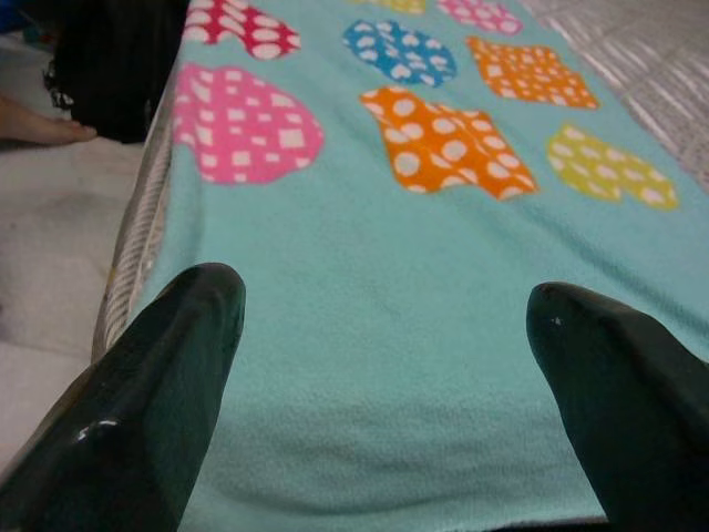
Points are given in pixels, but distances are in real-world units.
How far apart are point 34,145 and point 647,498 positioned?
1057 millimetres

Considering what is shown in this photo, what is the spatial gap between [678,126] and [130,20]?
2.679ft

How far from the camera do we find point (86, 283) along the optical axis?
718mm

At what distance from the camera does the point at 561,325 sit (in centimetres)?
8.9

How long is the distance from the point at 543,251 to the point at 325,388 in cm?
18.4

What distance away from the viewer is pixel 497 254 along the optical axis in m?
0.29

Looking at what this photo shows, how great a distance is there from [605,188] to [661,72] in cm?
41.6

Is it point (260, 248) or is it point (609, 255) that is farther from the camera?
point (609, 255)

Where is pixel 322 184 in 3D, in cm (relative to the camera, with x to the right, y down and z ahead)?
(-2.5, -5.4, 30.5)

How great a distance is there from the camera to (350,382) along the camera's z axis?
0.21 m

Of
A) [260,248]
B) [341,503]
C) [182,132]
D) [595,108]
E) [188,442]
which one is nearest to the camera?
[188,442]

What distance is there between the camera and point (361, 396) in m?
0.21

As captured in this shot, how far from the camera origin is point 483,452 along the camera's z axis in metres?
0.22

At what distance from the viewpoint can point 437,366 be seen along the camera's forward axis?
0.753 ft

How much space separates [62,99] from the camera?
0.87 meters

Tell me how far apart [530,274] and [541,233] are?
0.05m

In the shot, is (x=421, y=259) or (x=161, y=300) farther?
(x=421, y=259)

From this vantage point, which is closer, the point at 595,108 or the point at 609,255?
the point at 609,255

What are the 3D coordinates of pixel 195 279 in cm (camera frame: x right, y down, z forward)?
(-3.2, 0.3, 8.7)

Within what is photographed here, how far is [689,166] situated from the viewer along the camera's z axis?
468 millimetres

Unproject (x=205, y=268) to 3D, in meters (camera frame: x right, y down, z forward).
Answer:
(-0.032, 0.001, 0.094)

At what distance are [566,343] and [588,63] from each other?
661 mm

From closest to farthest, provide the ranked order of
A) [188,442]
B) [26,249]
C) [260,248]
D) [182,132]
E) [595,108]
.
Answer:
[188,442] < [260,248] < [182,132] < [595,108] < [26,249]
